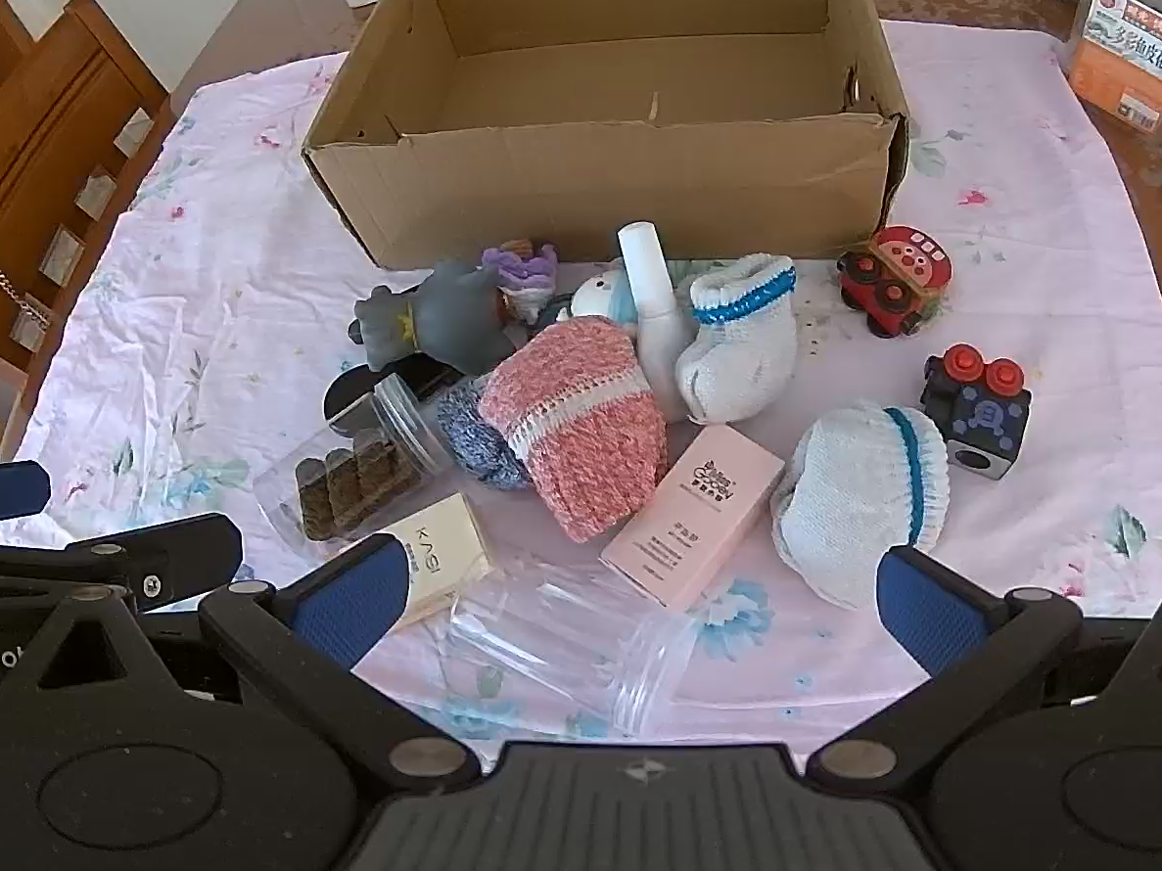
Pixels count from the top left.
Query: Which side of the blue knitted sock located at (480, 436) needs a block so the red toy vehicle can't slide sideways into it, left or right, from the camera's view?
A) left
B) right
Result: B) right
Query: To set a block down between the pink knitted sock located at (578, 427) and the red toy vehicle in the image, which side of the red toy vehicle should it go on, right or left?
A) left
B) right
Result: A) left
